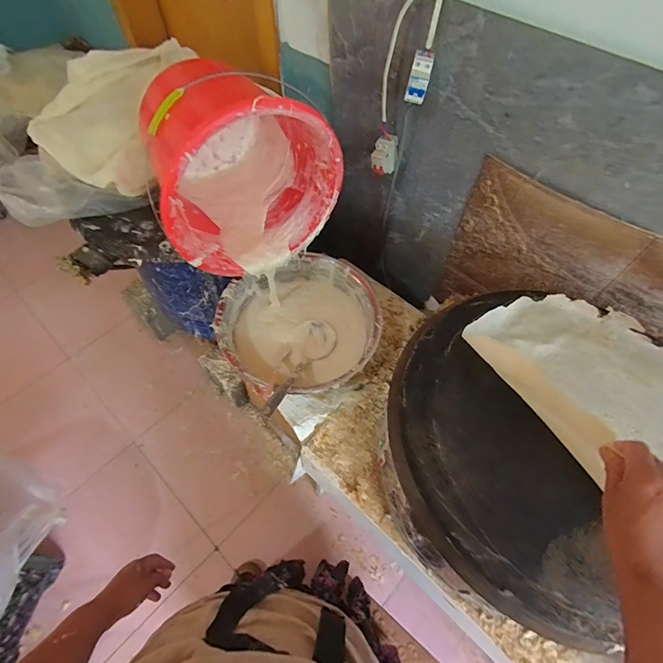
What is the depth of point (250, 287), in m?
0.902
